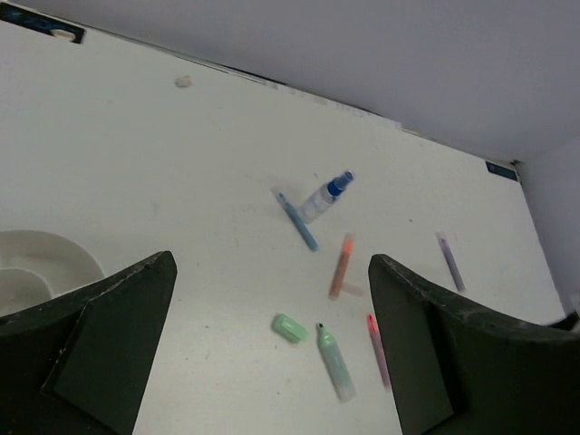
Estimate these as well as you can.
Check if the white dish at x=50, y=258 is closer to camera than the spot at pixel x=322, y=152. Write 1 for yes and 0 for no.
1
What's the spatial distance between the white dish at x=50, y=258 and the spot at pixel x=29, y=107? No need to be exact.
10 inches
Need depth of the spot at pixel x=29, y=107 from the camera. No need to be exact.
18 inches
